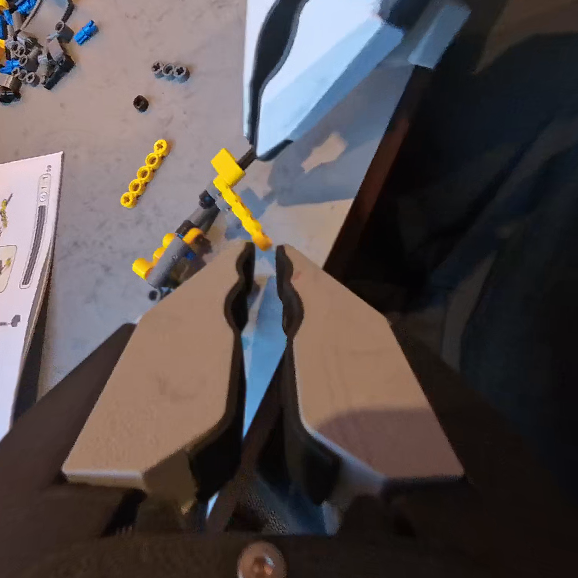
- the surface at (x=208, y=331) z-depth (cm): 9.2
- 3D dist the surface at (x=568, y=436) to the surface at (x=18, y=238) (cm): 27.8
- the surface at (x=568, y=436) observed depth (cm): 14.1
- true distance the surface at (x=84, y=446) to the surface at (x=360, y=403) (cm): 4.9
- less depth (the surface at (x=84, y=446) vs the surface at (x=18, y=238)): surface at (x=84, y=446)
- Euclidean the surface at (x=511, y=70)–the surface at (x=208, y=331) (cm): 26.3
